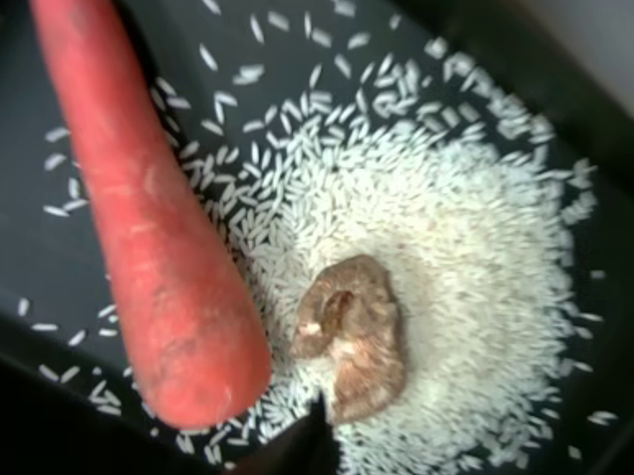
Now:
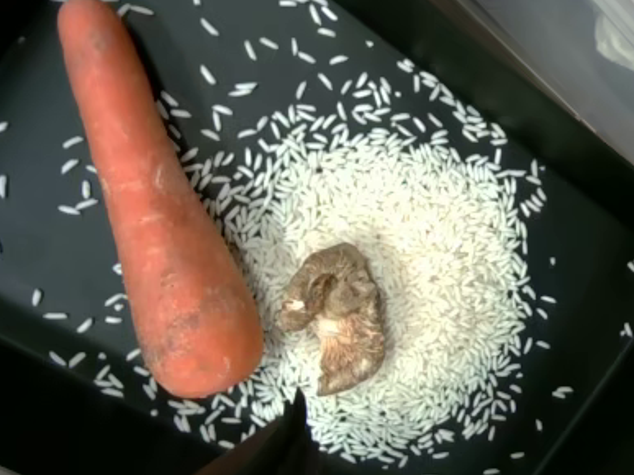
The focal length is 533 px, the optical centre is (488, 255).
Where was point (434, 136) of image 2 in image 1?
[466, 132]
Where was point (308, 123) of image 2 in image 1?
[323, 115]
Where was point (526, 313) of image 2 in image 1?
[565, 332]
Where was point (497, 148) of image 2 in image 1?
[537, 146]
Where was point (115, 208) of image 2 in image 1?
[101, 215]
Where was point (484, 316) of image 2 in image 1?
[518, 336]
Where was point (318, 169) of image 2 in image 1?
[334, 168]
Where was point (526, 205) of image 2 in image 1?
[568, 212]
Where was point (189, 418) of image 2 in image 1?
[192, 438]
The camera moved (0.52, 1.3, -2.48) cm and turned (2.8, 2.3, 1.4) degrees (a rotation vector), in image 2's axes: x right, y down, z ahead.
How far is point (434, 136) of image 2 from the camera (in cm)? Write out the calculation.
Match in image 1: (466, 132)
Lens distortion: small
Corrected for the turn = (466, 132) rotated by (-2.8, -2.3, -1.4) degrees = (442, 160)
Shift in y = 160 - 136 = 24 px
Pixels from centre = 160 - 255 = -95 px
Depth = (focal length · move down - pixels from centre · move ahead) / shift = (533 · 1.3 - (-95) · (-2.48)) / 24 = (692.9 - 235.6) / 24 = 457.3 / 24 = 19.1 cm
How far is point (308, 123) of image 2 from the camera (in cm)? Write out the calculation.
Match in image 1: (323, 115)
Lens distortion: small
Corrected for the turn = (323, 115) rotated by (-2.8, -2.3, -1.4) degrees = (298, 145)
Shift in y = 145 - 123 = 22 px
Pixels from centre = 145 - 255 = -110 px
Depth = (focal length · move down - pixels from centre · move ahead) / shift = (533 · 1.3 - (-110) · (-2.48)) / 22 = (692.9 - 272.8) / 22 = 420.1 / 22 = 19.1 cm
